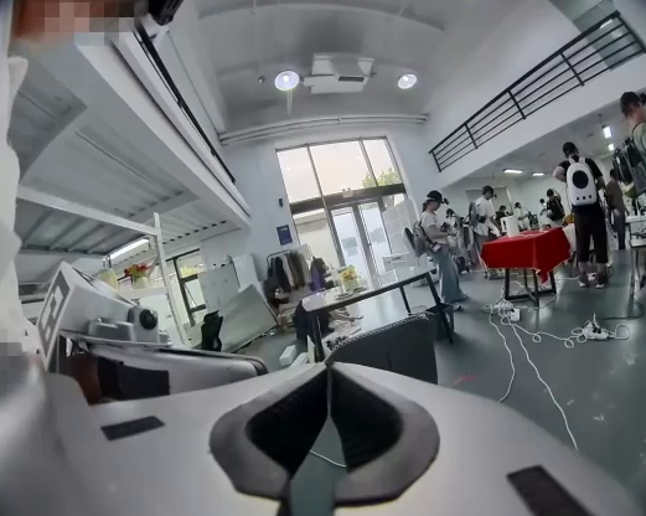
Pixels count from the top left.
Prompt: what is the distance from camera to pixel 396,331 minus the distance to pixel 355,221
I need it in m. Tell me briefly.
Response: Just about -4.65 metres.

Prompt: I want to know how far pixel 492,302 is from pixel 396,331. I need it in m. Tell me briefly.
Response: I'd say 2.42 metres.

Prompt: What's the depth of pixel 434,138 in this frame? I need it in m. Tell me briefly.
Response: About 4.94 metres.

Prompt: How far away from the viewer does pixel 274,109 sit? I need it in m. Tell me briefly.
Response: Its depth is about 4.45 metres.

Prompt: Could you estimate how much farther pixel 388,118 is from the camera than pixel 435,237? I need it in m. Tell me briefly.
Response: 2.75 metres more distance.

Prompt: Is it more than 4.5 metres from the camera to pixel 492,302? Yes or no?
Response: No

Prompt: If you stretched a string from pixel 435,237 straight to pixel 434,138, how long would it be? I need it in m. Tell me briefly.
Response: About 5.12 metres, straight-line.

